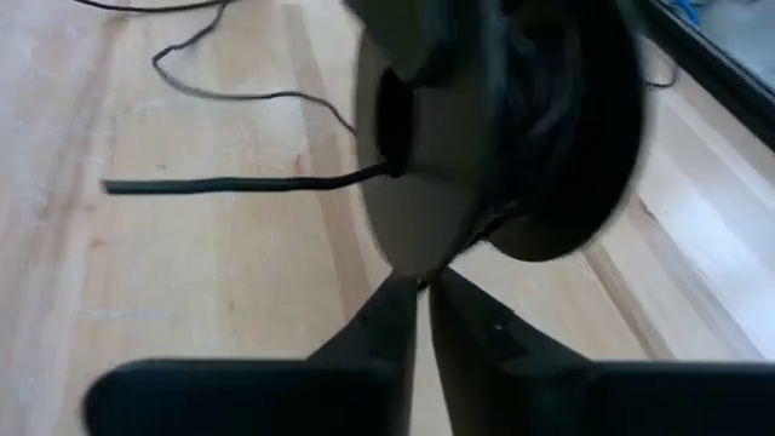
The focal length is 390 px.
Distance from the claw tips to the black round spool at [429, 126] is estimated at 2.0 inches.
